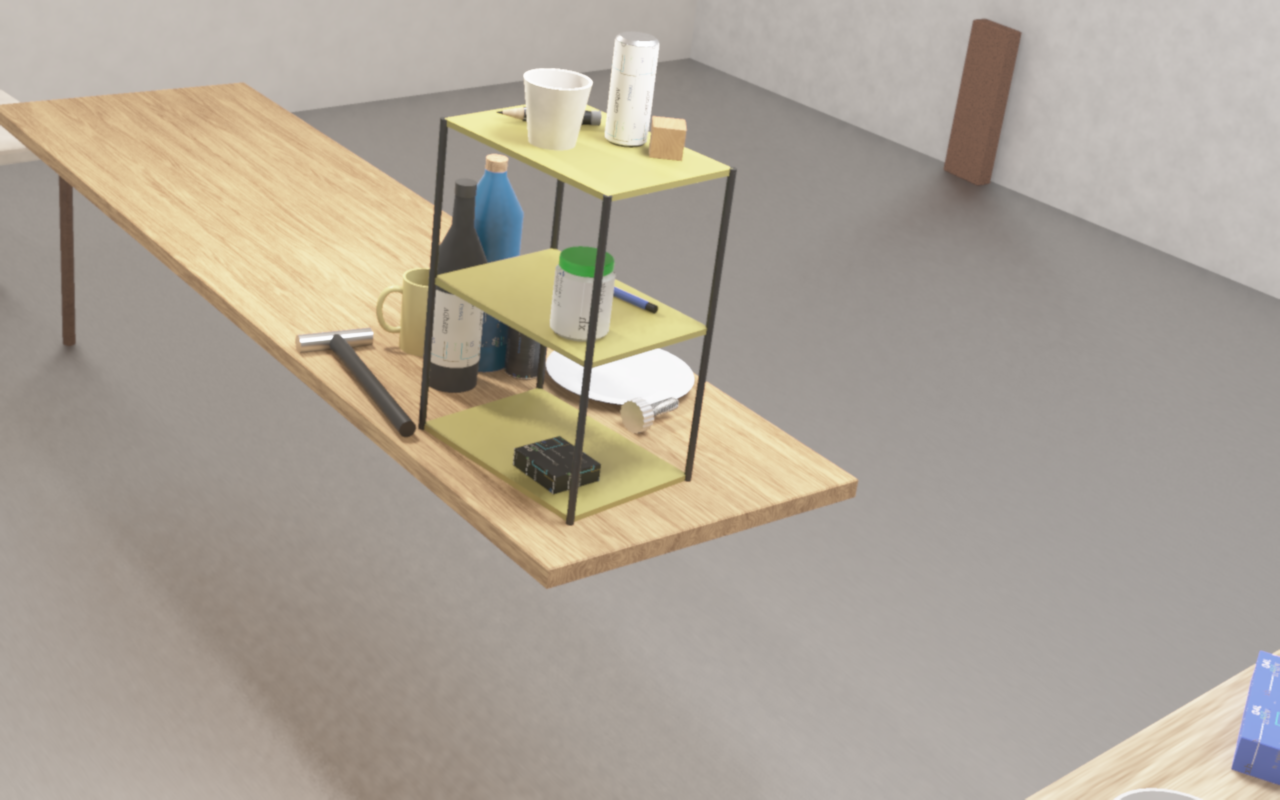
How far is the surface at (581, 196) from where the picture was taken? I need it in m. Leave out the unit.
5.18

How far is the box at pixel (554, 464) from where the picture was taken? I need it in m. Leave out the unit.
2.37

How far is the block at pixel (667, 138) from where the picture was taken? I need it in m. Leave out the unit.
2.24

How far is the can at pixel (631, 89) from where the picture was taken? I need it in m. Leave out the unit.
2.24

